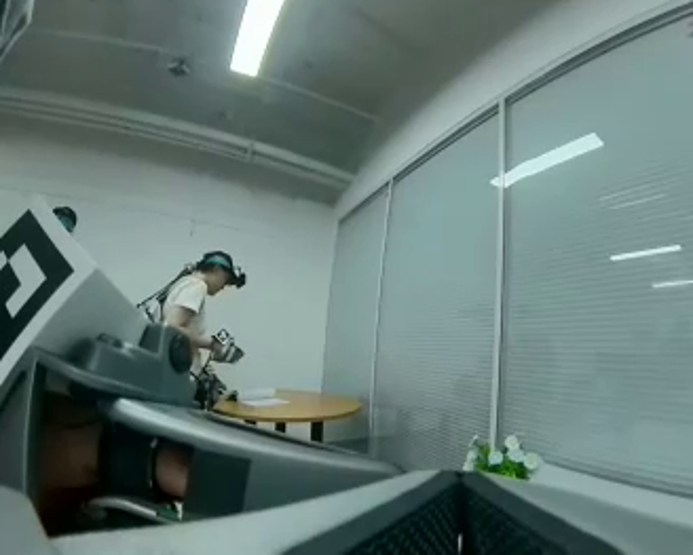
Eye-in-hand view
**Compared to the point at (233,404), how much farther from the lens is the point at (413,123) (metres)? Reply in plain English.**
Around 0.48 metres deeper.

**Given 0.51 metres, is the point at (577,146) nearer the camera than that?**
no

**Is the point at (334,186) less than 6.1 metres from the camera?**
yes

